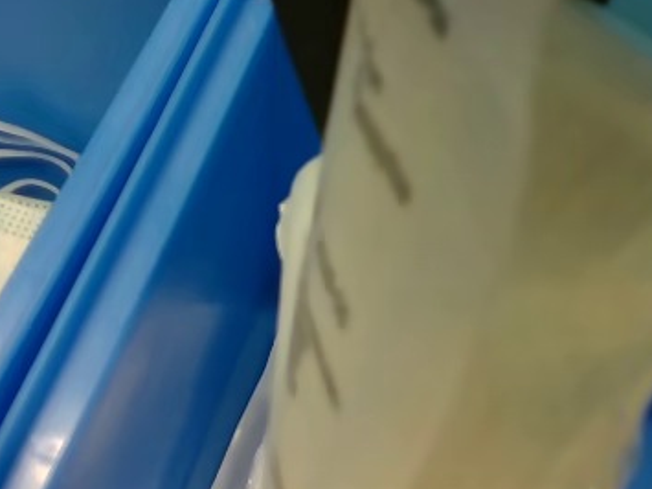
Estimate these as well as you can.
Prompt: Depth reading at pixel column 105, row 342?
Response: 215 mm from the camera.

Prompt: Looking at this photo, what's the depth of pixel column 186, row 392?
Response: About 278 mm from the camera.

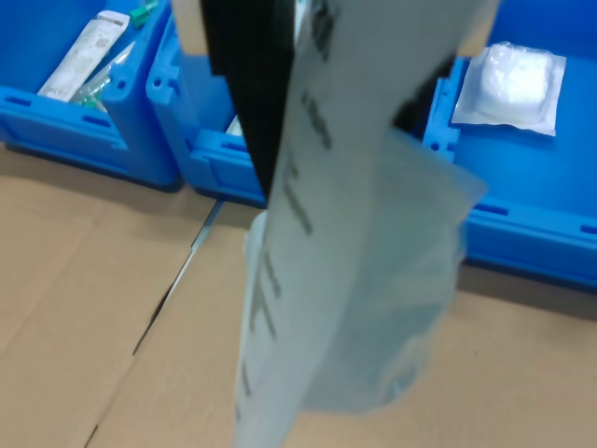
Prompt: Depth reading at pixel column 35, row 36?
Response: 443 mm from the camera.

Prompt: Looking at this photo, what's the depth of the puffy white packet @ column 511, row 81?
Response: About 417 mm from the camera.

